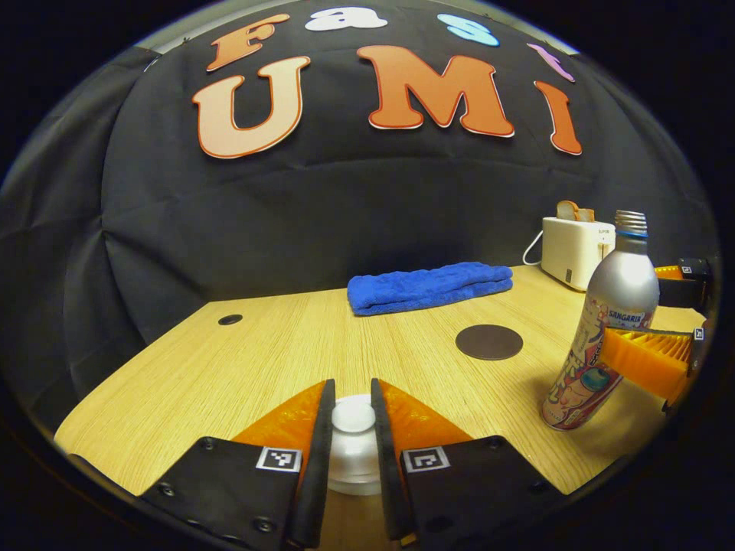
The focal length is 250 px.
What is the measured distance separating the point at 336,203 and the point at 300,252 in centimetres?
15.7

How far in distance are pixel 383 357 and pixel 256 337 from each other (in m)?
0.230

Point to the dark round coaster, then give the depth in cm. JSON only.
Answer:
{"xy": [488, 342], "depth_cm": 29.3}

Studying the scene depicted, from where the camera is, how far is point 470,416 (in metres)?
0.174

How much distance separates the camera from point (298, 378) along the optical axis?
0.265 m

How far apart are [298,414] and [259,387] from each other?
0.620 feet

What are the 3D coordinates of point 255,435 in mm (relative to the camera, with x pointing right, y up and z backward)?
(-47, -79, -76)

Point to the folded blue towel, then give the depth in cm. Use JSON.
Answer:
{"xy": [429, 287], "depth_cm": 47.4}

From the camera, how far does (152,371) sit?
23.8 cm

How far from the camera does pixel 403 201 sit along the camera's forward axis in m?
0.521

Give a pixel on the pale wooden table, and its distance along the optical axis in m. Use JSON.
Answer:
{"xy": [285, 352], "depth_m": 0.332}

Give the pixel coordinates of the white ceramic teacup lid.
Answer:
(352, 416)

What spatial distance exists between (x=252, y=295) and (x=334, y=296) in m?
0.231

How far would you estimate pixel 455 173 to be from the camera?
1.591ft

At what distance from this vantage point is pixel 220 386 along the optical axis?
0.238 metres

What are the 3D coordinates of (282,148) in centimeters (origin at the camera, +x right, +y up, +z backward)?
(-18.2, 32.2, -45.3)

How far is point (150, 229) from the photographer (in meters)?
0.444

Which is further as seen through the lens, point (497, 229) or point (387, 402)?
point (497, 229)

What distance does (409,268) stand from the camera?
0.599 meters

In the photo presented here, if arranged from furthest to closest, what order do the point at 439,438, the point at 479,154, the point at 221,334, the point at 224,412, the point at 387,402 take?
1. the point at 479,154
2. the point at 221,334
3. the point at 224,412
4. the point at 387,402
5. the point at 439,438
